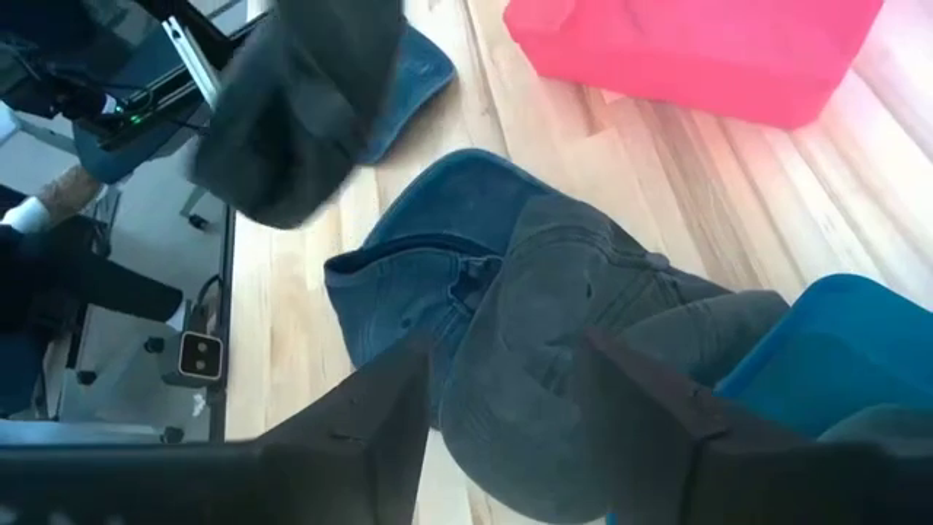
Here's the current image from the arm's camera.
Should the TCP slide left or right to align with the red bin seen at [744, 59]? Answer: right
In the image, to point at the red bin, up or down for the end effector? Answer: up
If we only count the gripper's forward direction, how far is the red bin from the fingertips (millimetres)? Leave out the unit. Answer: 243
